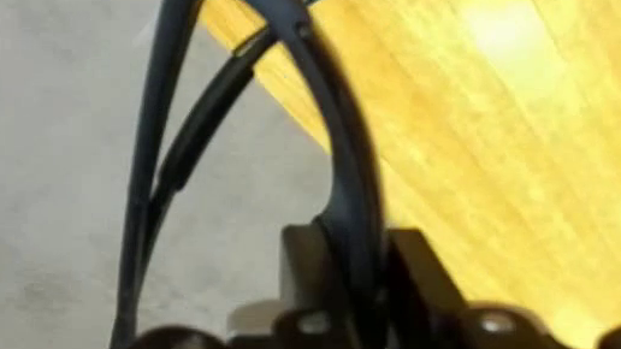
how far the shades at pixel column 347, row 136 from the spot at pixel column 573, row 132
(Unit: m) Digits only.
2.28

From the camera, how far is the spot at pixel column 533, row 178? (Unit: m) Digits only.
2.36

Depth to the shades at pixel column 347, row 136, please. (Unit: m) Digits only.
0.14

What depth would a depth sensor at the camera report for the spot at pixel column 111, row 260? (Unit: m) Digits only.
0.46

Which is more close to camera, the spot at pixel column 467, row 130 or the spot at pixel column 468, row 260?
spot at pixel column 467, row 130

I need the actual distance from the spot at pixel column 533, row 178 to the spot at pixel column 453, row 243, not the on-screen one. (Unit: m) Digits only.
0.27

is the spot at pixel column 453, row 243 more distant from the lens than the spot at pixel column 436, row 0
Yes

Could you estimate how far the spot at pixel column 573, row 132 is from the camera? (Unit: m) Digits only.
2.33

